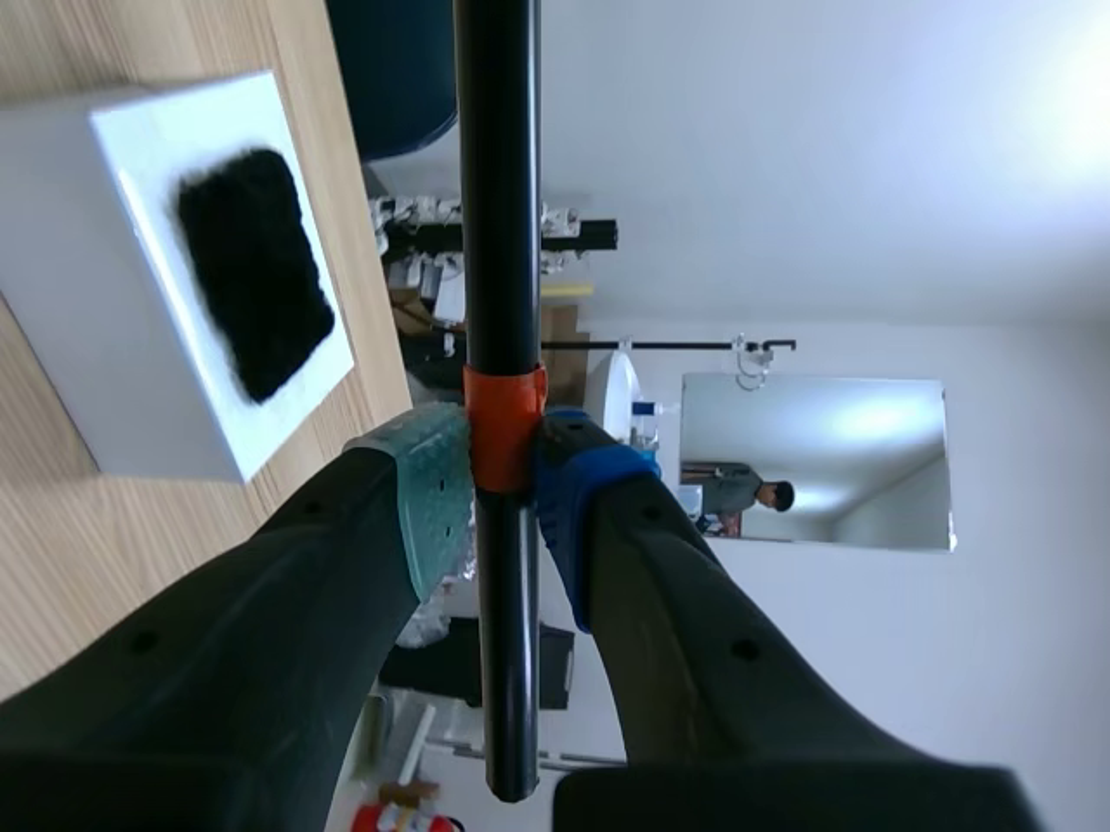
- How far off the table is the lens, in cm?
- 27.4 centimetres
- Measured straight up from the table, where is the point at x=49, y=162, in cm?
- 5.5 centimetres
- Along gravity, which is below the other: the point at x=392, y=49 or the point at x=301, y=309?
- the point at x=392, y=49
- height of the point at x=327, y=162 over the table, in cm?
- 0.0 centimetres
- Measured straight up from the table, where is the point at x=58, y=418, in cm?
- 0.0 centimetres
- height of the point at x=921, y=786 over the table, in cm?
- 28.9 centimetres
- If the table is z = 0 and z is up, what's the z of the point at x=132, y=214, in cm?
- 7.7 centimetres
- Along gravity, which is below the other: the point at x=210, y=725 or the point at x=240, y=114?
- the point at x=240, y=114
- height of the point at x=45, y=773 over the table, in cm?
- 23.3 centimetres
